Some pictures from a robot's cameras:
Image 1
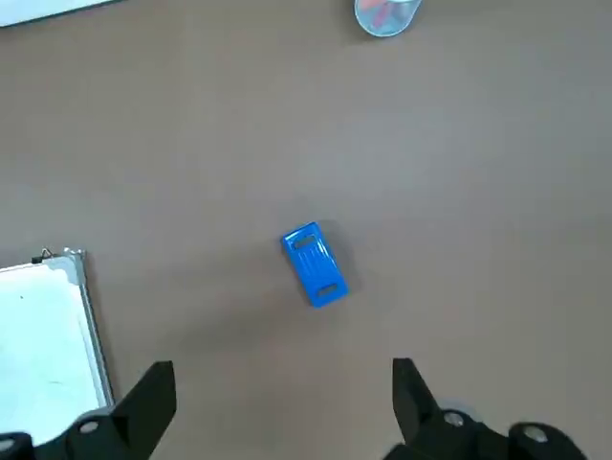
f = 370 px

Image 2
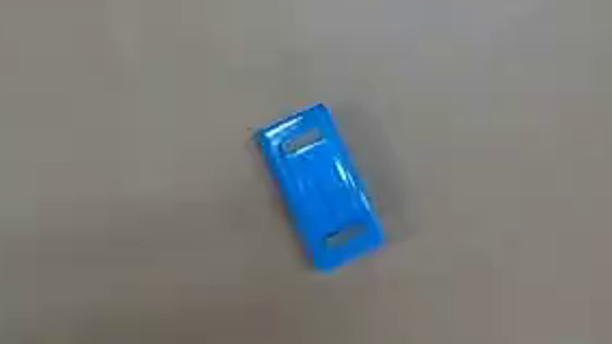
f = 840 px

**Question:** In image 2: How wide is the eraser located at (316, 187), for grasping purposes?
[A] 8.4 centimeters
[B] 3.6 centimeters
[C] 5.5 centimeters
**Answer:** [C]

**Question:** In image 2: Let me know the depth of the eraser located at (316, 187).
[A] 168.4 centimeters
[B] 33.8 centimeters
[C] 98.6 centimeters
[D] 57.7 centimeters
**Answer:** [D]

